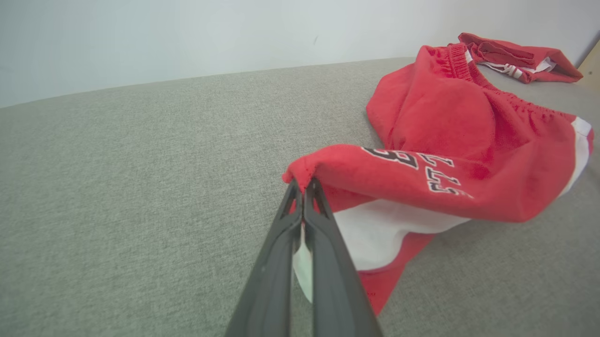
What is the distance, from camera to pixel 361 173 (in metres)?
0.101

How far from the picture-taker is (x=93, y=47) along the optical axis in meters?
0.393

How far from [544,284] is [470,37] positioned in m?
0.472

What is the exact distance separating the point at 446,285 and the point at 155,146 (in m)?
0.245

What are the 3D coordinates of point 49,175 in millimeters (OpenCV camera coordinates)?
(-204, -2, 175)

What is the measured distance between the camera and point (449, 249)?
0.150m

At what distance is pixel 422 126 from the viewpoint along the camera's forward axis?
174 mm

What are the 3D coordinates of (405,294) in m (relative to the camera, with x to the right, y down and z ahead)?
(0.062, 0.069, 0.131)

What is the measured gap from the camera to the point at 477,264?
0.145m

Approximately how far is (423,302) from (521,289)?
0.071m

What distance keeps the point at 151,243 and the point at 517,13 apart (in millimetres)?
1062

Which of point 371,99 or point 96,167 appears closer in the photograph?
point 96,167

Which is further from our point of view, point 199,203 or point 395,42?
point 395,42

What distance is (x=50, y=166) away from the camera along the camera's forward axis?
18.1cm

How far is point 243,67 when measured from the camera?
1.670 feet

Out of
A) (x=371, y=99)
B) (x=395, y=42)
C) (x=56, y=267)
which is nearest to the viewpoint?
(x=56, y=267)

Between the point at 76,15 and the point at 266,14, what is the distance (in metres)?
0.334

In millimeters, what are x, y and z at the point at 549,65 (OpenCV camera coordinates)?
(435, -197, 366)

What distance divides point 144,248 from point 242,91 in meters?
0.209

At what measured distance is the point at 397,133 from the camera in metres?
0.179

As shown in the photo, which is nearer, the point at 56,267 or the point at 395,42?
the point at 56,267

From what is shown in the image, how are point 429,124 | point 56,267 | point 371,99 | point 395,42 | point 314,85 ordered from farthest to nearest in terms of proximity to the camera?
point 395,42, point 314,85, point 371,99, point 429,124, point 56,267

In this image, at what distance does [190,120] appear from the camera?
0.229 meters
